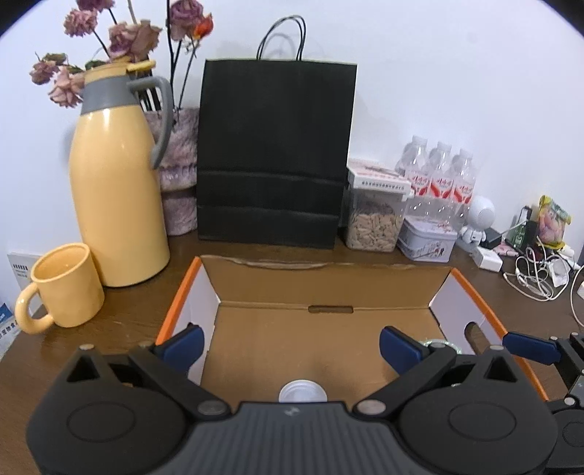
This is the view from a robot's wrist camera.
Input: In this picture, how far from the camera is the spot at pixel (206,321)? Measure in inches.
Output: 11.1 inches
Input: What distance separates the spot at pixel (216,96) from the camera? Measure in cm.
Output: 36.7 centimetres
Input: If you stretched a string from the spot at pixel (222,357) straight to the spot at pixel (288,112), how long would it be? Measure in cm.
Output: 36.1 centimetres
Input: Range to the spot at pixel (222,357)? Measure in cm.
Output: 26.4 centimetres
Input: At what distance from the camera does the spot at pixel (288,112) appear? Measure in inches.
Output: 15.0 inches
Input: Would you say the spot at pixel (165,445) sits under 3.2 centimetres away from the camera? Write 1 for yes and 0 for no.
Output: 0
